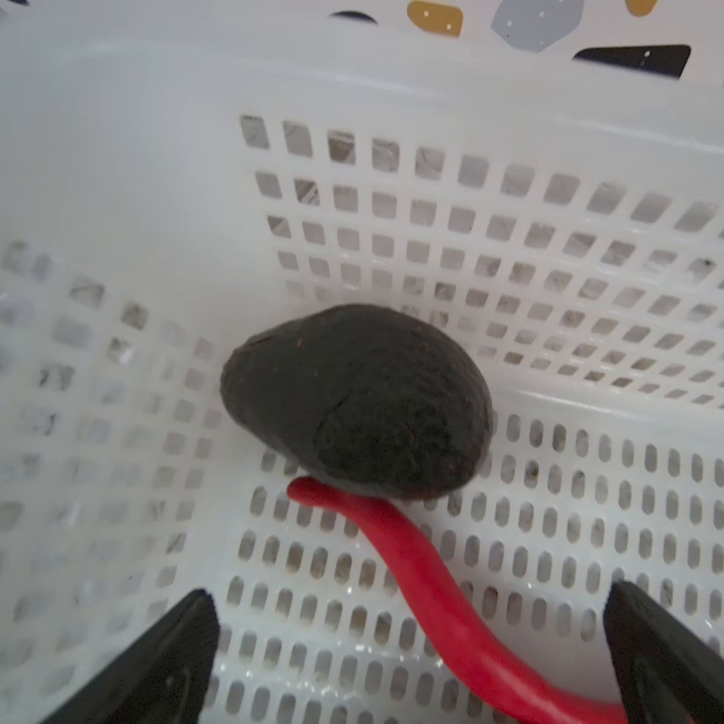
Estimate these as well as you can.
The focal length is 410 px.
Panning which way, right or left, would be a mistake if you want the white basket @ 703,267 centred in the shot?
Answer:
Left.
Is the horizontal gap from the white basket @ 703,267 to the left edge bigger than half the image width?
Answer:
Yes.
